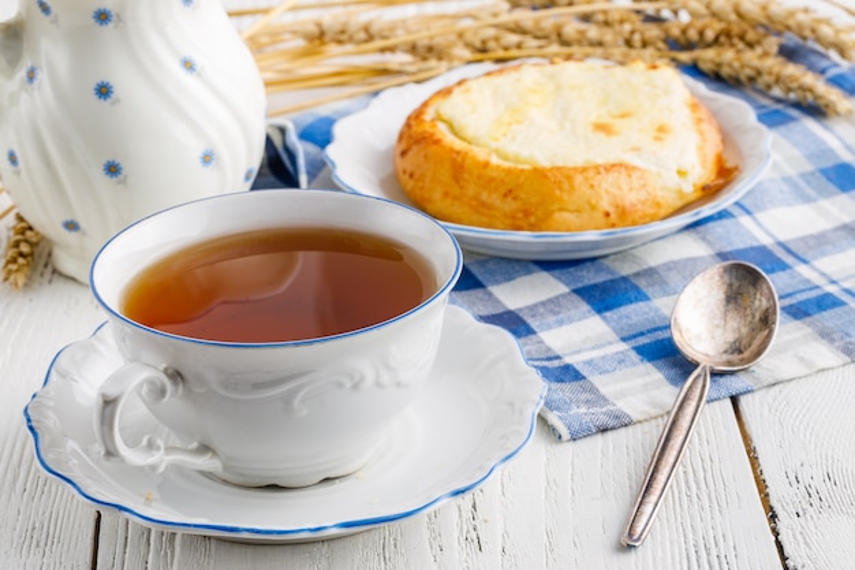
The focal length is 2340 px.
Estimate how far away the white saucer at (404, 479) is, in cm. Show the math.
Edge pixels: (26, 424), (546, 394)
Real size: about 14.8 cm
Size in pixels = sqrt((546 - 26)^2 + (424 - 394)^2) = 521 px
Depth = focal length * real size / size in pixels = 2340 * 14.8 / 521 = 66.5 cm
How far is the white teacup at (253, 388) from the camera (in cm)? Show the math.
Edge pixels: (89, 272), (461, 272)
Real size: about 10.3 cm
Size in pixels = 461 - 89 = 372 px
Depth = focal length * real size / size in pixels = 2340 * 10.3 / 372 = 64.8 cm
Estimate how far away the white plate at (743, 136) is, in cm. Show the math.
Edge pixels: (327, 149), (761, 177)
Real size: about 15.5 cm
Size in pixels = sqrt((761 - 327)^2 + (177 - 149)^2) = 435 px
Depth = focal length * real size / size in pixels = 2340 * 15.5 / 435 = 83.4 cm
